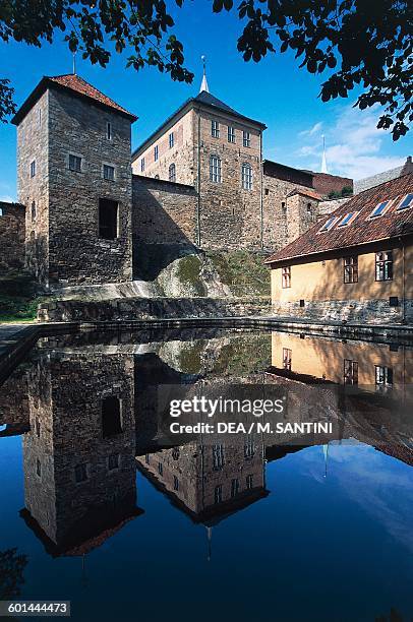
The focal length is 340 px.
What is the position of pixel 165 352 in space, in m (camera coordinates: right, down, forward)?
(-1.07, 1.07, 8.90)

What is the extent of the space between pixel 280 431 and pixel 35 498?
93.2 inches

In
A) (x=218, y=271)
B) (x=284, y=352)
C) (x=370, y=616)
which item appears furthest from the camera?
(x=218, y=271)

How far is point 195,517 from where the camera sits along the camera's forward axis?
2186 millimetres

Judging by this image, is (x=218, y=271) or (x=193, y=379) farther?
(x=218, y=271)

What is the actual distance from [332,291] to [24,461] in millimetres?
16509

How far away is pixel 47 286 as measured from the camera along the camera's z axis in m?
19.7

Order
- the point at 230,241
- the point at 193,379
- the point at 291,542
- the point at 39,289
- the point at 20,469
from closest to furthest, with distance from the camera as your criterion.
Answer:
the point at 291,542
the point at 20,469
the point at 193,379
the point at 39,289
the point at 230,241

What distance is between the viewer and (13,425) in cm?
370

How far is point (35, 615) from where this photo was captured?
4.60 ft

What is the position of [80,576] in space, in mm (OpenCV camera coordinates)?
(-599, 1268, 1639)

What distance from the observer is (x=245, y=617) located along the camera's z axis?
1.38 m

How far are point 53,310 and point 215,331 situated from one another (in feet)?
23.8

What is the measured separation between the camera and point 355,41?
4.16 meters

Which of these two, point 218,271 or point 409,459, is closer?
point 409,459

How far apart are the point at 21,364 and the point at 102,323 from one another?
8796mm

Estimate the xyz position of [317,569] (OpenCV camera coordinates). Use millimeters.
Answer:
(531, 1235, 1640)

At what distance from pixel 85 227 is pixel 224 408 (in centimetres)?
1985

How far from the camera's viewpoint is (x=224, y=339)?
38.0 feet

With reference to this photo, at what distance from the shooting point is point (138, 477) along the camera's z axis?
2658 millimetres

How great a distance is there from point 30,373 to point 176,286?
64.0 feet

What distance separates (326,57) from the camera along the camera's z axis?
4.49m

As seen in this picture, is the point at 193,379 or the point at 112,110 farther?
the point at 112,110
